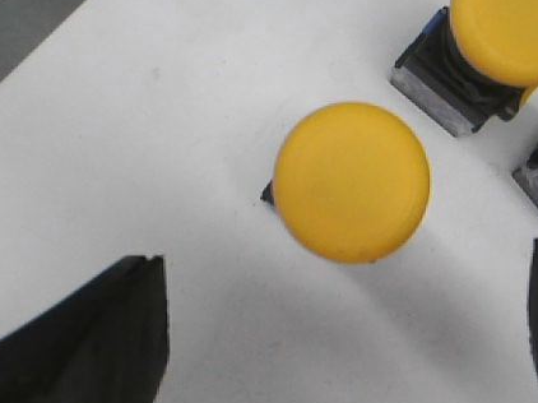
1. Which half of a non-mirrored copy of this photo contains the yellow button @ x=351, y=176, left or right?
right
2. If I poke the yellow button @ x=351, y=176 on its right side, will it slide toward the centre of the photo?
yes
